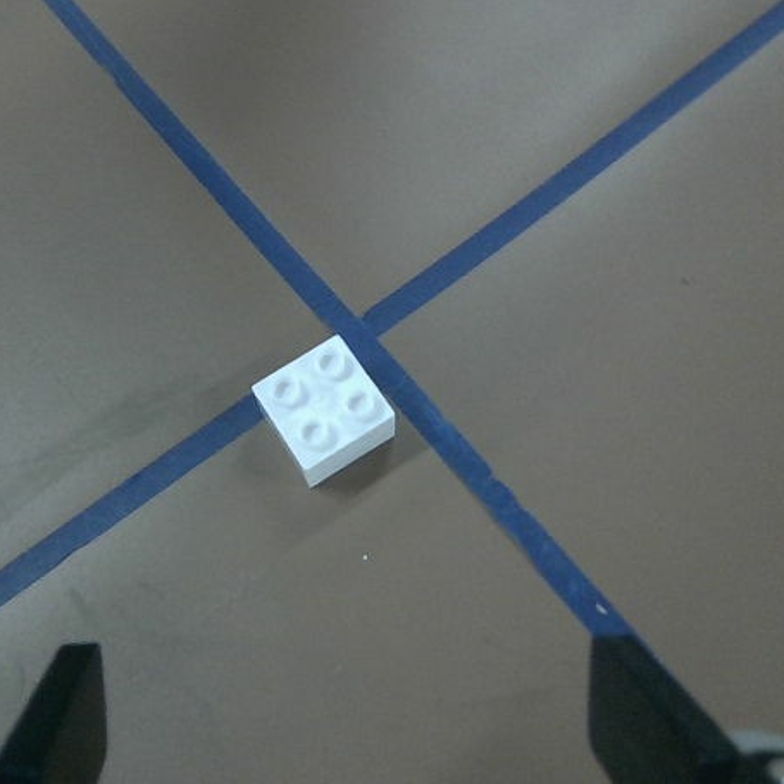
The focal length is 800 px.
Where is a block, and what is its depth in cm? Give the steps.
Location: (323, 404)
Opposite edges: (296, 360), (356, 457)
Size in pixels = √((356 - 296)² + (457 - 360)²) = 114 px
Physical size ≈ 3.4 cm
Distance = focal length × physical size / size in pixels = 800 × 3.4 / 114 = 23.9 cm
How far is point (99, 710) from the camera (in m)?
0.144
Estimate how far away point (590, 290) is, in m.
0.267
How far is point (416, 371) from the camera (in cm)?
26.3
